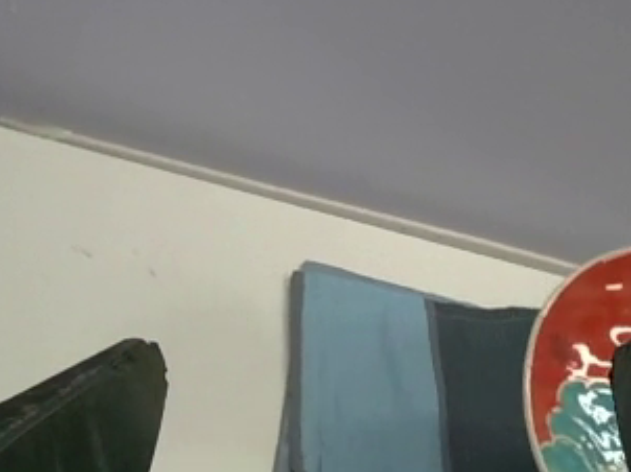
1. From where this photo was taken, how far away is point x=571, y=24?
~67.3 cm
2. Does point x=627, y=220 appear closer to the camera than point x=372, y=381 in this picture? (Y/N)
N
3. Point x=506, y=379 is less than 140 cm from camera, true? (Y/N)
Y
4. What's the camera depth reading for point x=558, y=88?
~71.0 cm
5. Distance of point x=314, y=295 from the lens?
~66.9 cm
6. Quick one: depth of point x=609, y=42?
~67.9 cm
